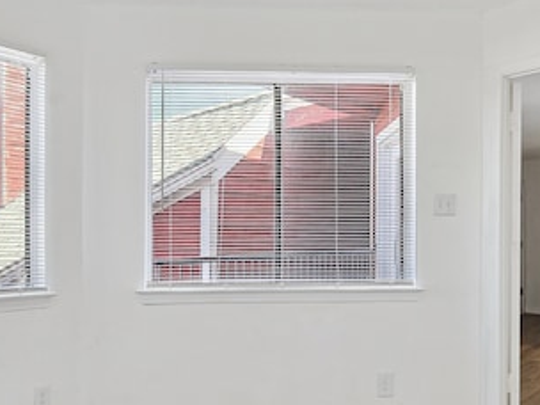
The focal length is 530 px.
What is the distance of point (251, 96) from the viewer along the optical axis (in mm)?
2960

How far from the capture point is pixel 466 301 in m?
2.93

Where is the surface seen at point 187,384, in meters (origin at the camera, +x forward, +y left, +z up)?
(2.74, 0.44, -0.98)

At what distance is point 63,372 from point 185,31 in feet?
6.21

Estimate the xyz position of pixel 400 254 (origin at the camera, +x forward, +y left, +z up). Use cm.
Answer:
(295, -72, -30)

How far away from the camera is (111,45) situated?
288 centimetres

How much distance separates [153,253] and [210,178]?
506 mm

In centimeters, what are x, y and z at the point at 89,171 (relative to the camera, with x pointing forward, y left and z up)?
(280, 94, 15)

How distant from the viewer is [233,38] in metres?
2.93

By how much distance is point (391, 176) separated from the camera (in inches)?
117

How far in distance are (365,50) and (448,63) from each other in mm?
462

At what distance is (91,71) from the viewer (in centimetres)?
285

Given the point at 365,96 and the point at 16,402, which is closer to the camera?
the point at 16,402

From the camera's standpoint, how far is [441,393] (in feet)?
9.38

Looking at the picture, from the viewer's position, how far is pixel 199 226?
9.43 feet

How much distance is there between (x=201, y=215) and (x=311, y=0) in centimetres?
125

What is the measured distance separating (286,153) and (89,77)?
1105 millimetres

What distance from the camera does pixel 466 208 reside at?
2.96m

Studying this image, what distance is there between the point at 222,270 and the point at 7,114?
4.29 feet
